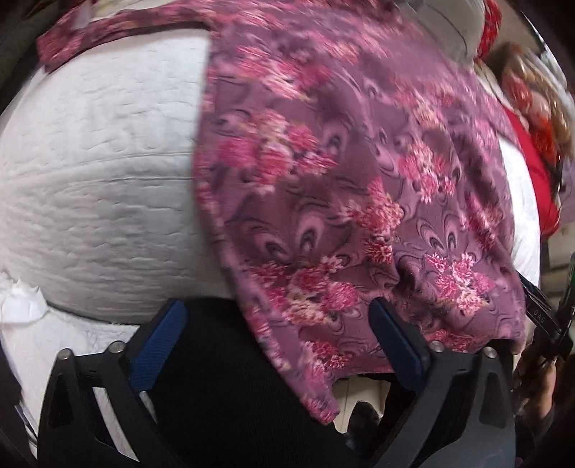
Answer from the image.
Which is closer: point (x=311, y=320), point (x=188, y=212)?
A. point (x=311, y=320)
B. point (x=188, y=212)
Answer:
B.
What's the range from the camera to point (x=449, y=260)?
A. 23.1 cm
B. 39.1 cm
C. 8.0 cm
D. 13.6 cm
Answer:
D.
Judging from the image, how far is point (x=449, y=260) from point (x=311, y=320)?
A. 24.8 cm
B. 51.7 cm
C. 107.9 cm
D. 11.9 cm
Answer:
D.
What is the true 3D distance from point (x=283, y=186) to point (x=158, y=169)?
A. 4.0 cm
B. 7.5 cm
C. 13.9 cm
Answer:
B.
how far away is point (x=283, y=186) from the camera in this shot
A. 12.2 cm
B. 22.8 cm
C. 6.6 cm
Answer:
A.
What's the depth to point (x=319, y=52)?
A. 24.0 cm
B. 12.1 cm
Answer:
B.
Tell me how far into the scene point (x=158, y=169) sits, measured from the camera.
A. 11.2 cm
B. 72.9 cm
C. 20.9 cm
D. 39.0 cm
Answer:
A.
